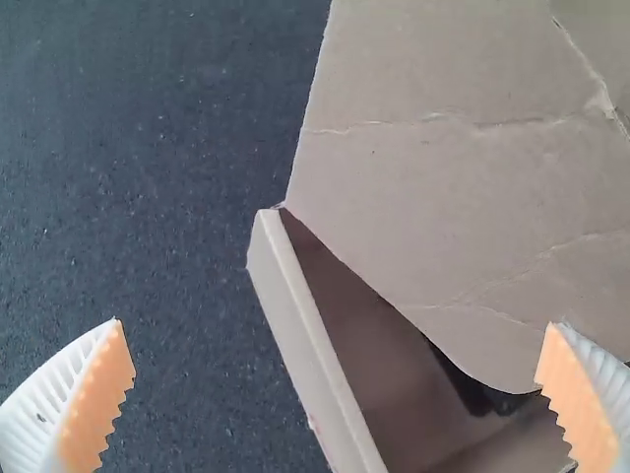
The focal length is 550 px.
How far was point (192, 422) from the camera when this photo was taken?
0.739 feet

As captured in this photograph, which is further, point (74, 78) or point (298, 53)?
point (298, 53)

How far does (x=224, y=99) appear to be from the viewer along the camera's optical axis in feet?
0.86

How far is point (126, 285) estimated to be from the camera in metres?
0.23

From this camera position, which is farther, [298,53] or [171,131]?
[298,53]

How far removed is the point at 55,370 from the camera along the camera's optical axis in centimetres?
9.9

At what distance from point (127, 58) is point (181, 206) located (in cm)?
9.1

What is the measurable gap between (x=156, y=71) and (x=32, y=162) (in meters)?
0.08

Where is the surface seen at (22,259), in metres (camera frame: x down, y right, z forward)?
(0.006, -0.153, 0.220)

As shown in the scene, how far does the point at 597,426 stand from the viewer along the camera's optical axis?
9.1 cm

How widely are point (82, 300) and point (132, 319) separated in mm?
27

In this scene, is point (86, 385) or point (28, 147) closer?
point (86, 385)

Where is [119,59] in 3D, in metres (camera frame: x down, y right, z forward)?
(-0.100, -0.118, 0.253)

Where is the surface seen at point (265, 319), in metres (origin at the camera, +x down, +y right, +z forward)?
(0.033, -0.034, 0.243)

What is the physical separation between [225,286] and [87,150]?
0.10 meters

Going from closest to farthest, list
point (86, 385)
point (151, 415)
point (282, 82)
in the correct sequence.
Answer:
point (86, 385) → point (151, 415) → point (282, 82)

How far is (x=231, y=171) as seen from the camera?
25.5 cm

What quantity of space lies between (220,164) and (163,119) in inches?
1.52

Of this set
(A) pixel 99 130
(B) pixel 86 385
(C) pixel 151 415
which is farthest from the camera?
(A) pixel 99 130

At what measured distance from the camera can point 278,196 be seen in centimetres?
25.8

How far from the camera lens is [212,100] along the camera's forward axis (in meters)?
0.26

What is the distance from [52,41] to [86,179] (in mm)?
93

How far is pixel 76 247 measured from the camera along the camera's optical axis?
22.8cm
